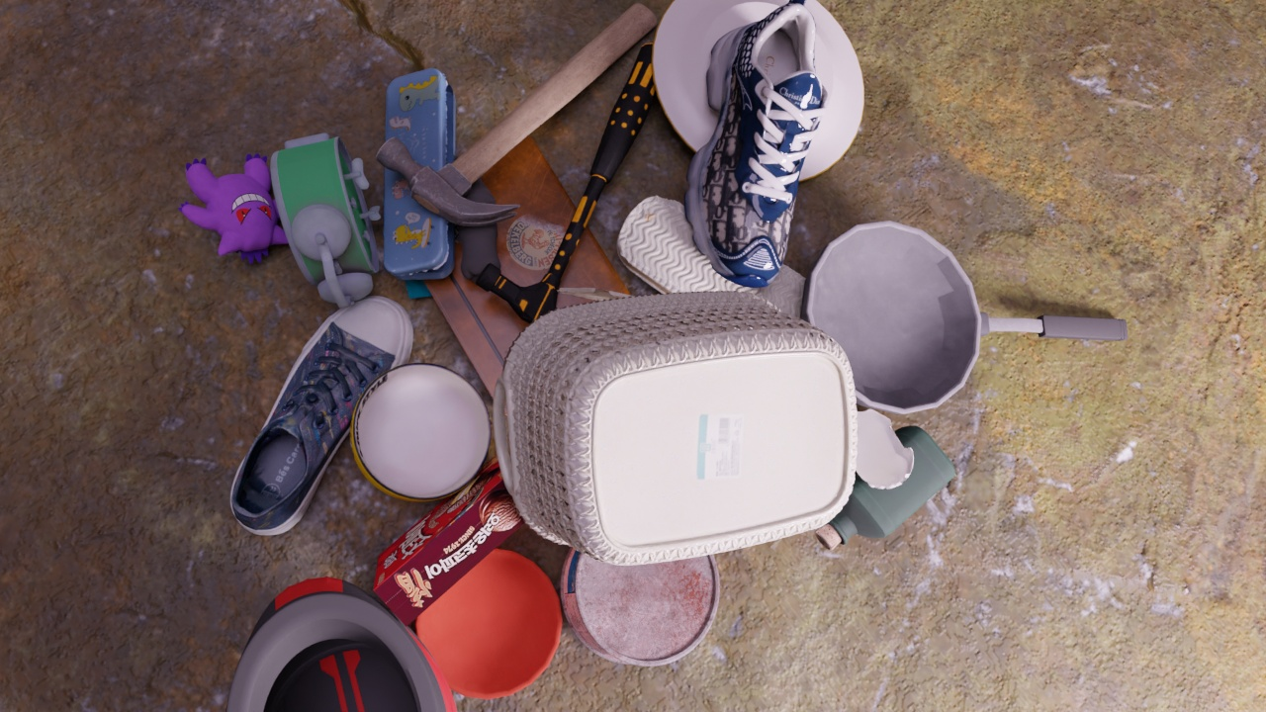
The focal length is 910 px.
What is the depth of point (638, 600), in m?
0.753
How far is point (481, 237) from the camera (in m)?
0.820
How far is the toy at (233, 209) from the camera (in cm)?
82.7
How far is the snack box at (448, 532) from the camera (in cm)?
73.3
